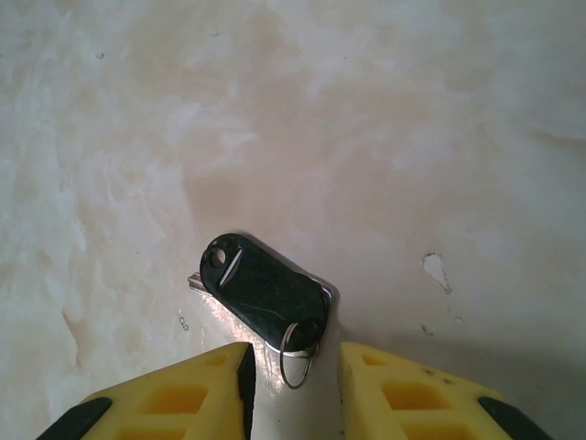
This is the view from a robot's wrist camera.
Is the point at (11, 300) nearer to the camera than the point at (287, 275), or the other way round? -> the point at (287, 275)
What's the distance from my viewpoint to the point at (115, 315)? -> 13.8 centimetres
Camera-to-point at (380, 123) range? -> 11.2 centimetres
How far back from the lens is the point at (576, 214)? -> 8.7 centimetres
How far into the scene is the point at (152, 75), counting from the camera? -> 15.6 centimetres
